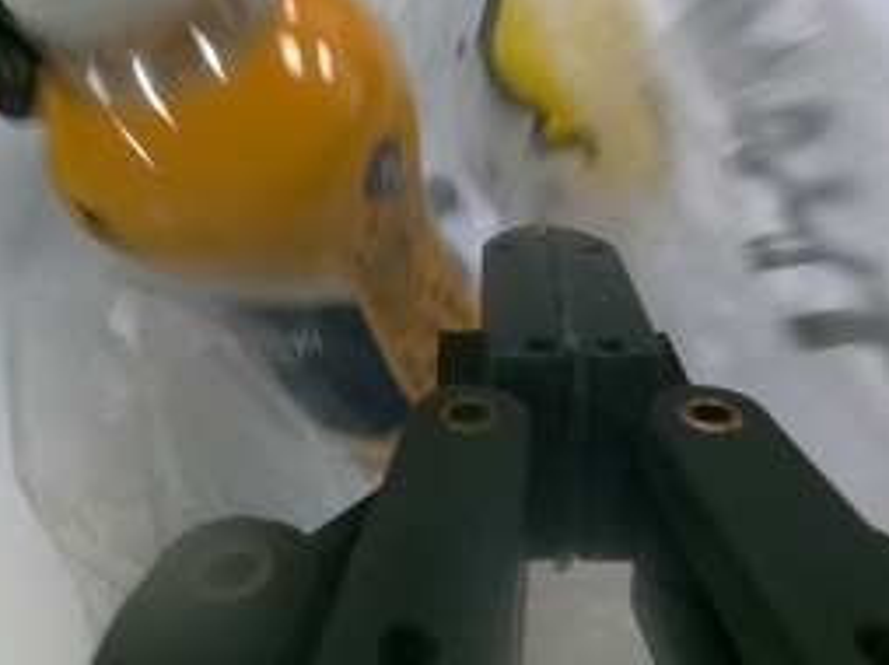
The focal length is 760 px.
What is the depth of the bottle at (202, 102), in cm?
11.4
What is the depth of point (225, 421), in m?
0.23
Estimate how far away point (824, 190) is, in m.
0.24
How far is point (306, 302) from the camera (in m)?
0.13
